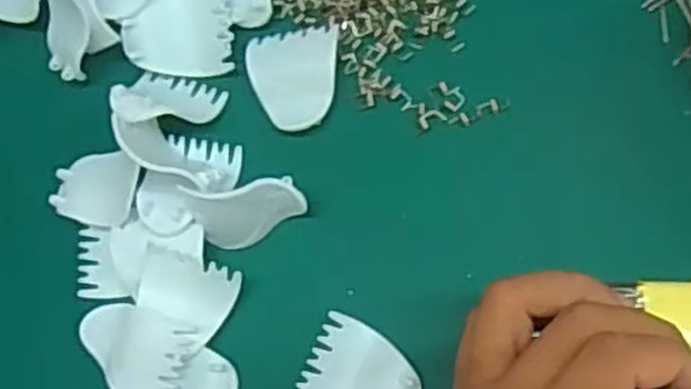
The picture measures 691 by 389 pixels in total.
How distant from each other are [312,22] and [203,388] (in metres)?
0.160

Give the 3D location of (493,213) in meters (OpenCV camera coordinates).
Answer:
(0.060, 0.008, 0.331)

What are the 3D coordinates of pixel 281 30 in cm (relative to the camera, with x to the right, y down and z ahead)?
(-2.7, -6.9, 36.1)

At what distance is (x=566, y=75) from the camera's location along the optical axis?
13.28 inches

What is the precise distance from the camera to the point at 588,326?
25.6cm

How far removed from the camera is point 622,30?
1.105 feet

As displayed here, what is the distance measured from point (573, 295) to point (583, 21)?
0.413 feet

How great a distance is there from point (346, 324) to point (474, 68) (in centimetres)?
11.9

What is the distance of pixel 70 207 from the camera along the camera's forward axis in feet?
1.166

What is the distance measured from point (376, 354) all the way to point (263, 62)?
0.133m

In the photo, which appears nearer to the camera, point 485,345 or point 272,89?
point 485,345

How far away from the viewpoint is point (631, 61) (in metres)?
0.333

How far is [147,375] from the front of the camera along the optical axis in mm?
329

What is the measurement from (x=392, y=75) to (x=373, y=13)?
0.093 feet

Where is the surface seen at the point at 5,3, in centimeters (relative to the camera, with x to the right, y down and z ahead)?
(-14.8, -8.2, 38.0)

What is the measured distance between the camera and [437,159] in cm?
34.0

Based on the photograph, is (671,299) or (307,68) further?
(307,68)

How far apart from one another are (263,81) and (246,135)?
0.023 m

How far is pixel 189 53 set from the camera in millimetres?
361

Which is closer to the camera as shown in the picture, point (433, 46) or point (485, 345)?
point (485, 345)

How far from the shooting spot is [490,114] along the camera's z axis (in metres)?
0.339
